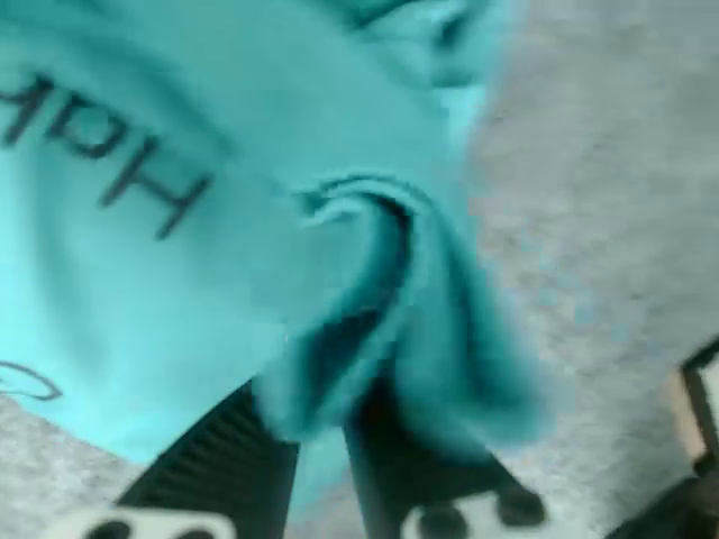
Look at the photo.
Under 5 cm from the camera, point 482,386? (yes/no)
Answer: No.
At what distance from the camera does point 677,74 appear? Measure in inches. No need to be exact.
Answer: Roughly 4 in from the viewpoint.
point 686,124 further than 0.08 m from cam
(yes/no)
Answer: Yes.
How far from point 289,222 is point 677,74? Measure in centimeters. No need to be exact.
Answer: Around 8 cm, point to point.
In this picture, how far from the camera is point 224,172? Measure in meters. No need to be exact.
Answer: 0.11 m.
